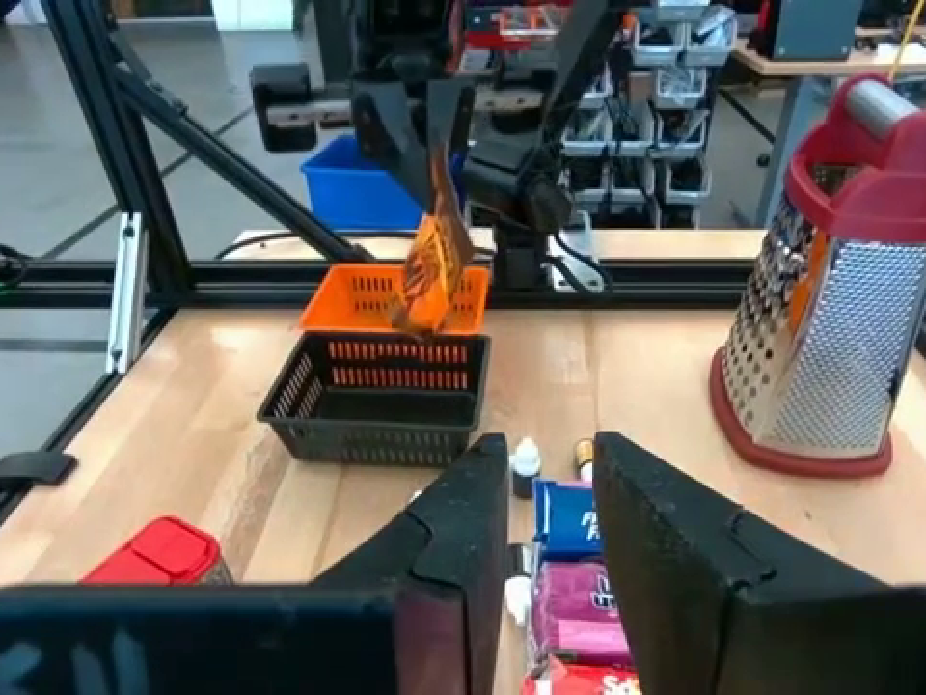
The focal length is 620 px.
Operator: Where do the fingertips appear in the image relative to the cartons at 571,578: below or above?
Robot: above
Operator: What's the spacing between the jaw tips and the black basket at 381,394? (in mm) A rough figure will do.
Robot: 431
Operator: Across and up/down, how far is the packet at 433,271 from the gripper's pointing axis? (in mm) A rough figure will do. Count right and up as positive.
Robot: (-42, -28)
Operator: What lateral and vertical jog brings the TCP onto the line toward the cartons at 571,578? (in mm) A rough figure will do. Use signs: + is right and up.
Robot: (24, -118)
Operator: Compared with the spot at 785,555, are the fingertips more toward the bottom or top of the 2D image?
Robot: top
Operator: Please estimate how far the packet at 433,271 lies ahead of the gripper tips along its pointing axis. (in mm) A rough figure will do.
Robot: 260
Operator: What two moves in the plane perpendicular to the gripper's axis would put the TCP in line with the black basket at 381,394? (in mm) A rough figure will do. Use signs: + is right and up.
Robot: (-100, -164)
